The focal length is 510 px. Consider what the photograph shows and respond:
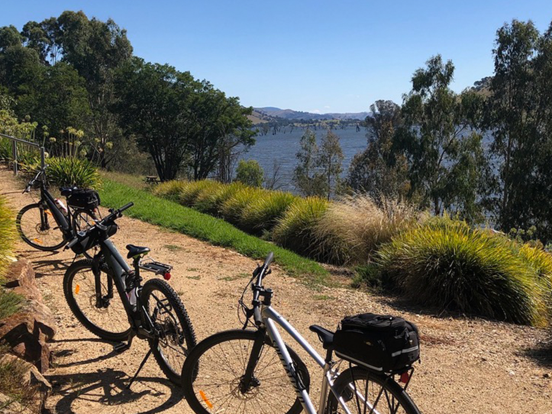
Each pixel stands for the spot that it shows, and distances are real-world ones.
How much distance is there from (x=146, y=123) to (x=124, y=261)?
38190 millimetres

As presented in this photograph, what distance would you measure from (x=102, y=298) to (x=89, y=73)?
5244 cm

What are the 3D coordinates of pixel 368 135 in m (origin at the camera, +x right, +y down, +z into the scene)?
(10.52, -8.06, 57.64)

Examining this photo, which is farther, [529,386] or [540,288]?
[540,288]

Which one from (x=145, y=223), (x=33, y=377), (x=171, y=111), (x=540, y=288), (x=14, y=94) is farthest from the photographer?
(x=14, y=94)

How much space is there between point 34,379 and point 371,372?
97.6 inches

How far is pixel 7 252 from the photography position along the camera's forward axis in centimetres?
537

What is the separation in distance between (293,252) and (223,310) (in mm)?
4701

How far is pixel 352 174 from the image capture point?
55.9m

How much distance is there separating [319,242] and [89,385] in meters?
7.39

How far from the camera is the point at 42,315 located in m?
4.68

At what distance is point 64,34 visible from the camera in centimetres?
6345

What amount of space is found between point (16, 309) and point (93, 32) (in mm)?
54082

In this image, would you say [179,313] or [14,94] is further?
[14,94]

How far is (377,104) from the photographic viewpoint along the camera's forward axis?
5652 cm

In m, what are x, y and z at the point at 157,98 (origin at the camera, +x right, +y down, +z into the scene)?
(-9.20, -8.42, 40.13)

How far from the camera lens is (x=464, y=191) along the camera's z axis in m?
32.5

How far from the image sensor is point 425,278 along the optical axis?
7496 millimetres

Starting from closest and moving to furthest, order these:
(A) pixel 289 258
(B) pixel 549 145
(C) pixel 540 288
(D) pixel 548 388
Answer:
(D) pixel 548 388 → (C) pixel 540 288 → (A) pixel 289 258 → (B) pixel 549 145

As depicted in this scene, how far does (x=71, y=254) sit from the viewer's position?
7991 mm

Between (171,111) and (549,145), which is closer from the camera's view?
(549,145)

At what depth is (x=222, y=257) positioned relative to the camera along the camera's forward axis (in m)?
9.39

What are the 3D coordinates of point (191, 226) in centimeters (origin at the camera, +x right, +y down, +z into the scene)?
(-186, 44, 1147)
